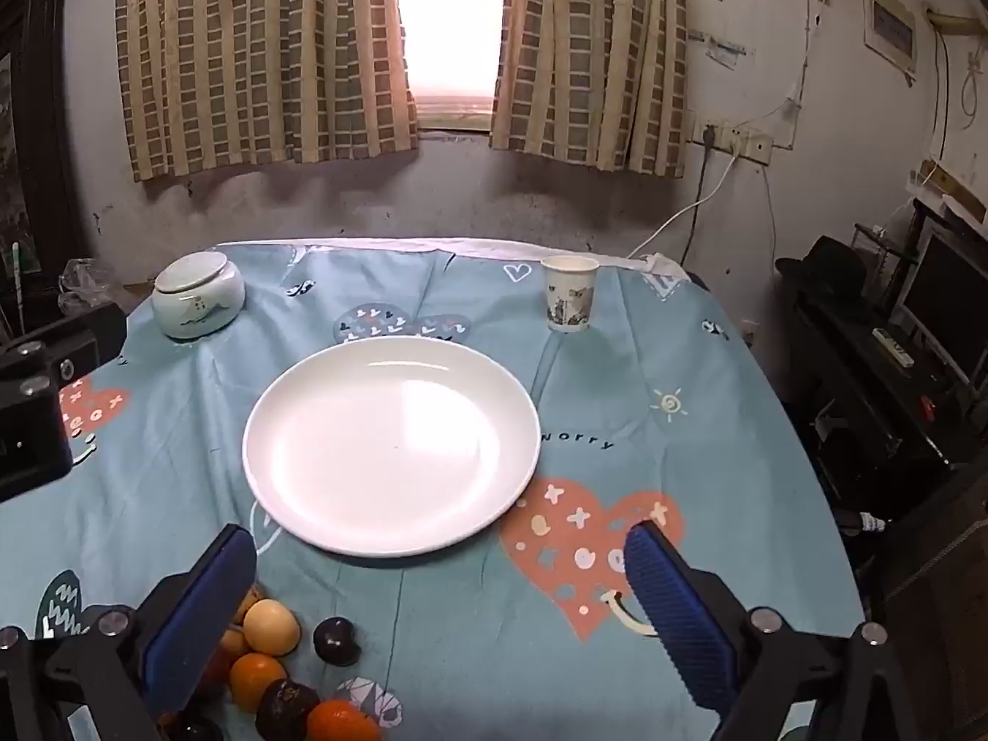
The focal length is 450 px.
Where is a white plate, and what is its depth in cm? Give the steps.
Location: (387, 447)
Edge pixels: (243, 461), (540, 433)
Size in pixels = √((540 − 243)² + (461 − 433)²) = 298 px
Real size ≈ 25.0 cm
Depth = focal length × real size ÷ size in pixels = 450 × 25.0 ÷ 298 = 37.8 cm
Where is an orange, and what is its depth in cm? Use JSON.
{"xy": [343, 734], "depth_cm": 19.1}
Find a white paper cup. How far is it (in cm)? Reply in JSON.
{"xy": [570, 276], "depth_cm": 48.7}
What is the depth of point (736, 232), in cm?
100.2
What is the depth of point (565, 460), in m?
0.38
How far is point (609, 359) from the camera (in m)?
0.49
